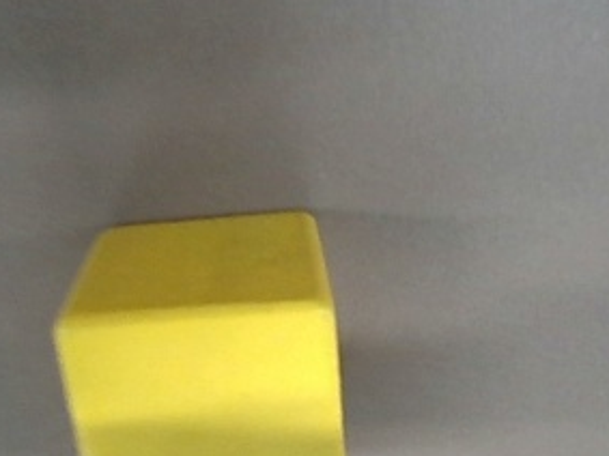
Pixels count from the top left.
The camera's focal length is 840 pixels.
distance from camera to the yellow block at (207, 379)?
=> around 15.6 centimeters
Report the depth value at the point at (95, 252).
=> around 18.1 centimeters
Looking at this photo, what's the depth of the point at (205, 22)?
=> around 17.7 centimeters
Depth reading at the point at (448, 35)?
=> around 18.0 centimeters
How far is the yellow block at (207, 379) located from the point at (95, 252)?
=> around 4.4 centimeters
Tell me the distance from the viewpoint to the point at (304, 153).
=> around 18.8 centimeters
